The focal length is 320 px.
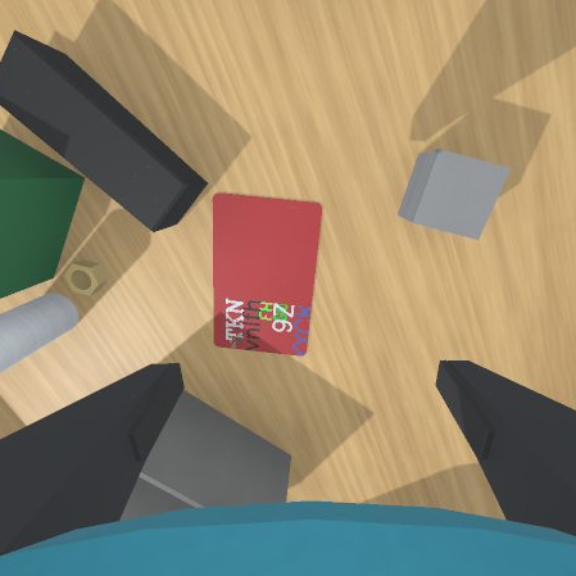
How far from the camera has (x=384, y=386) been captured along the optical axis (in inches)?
7.37

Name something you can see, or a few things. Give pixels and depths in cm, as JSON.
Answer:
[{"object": "cylinder", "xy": [3, 341], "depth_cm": 14.9}, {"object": "block", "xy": [452, 193], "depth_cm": 12.3}, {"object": "nut", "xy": [81, 281], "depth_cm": 18.1}, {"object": "card", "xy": [263, 272], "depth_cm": 17.1}]

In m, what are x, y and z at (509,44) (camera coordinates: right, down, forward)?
(0.090, -0.098, 0.129)

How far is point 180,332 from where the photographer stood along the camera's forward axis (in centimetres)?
18.9

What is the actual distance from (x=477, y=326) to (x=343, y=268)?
3.16 inches

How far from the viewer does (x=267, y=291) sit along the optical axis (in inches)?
6.86

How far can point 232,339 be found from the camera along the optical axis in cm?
18.6

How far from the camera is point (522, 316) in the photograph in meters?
0.17

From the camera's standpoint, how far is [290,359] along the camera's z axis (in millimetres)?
188

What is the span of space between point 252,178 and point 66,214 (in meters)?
0.09

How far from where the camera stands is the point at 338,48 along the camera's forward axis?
13.6 cm

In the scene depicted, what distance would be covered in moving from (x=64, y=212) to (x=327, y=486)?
8.99 inches

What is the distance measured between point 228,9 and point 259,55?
20mm

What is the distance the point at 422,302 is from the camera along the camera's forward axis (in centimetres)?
16.8

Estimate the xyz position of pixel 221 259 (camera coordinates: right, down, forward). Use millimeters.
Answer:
(-34, -14, 171)
